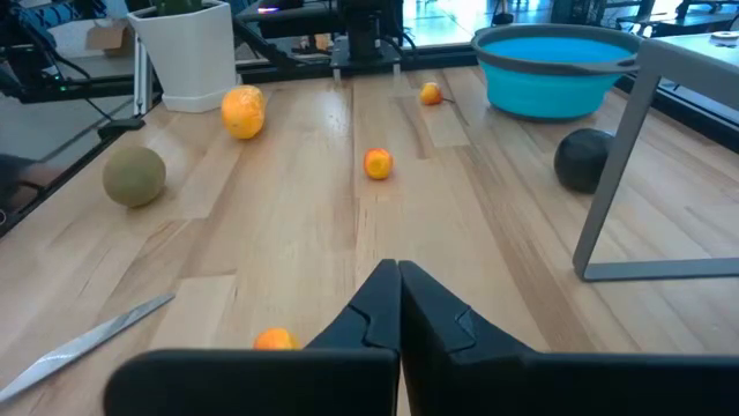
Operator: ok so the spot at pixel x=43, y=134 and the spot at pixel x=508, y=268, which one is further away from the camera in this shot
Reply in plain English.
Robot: It's the spot at pixel x=43, y=134.
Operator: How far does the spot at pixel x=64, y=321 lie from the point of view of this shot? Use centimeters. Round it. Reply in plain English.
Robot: The depth is 26cm.
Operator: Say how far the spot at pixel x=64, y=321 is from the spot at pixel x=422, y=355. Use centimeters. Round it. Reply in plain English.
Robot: I'd say 30cm.
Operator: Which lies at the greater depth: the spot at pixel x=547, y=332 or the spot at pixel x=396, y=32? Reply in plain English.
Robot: The spot at pixel x=396, y=32.
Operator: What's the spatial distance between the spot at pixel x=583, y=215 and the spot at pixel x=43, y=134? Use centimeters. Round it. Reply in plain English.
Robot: Approximately 74cm.
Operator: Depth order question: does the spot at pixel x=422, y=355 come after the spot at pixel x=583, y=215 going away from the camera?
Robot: No.
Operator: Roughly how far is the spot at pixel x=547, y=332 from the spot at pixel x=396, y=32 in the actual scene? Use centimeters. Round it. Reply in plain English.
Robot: Just about 61cm.
